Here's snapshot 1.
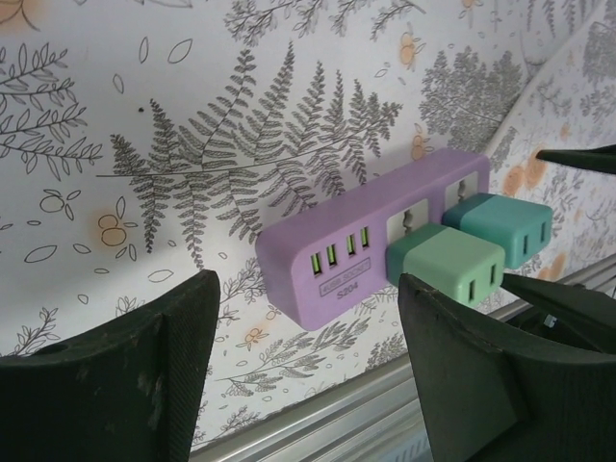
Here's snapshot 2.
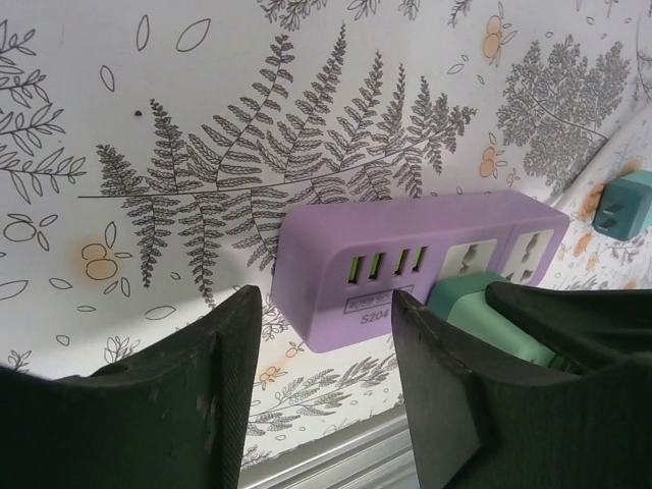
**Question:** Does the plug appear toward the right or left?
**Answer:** right

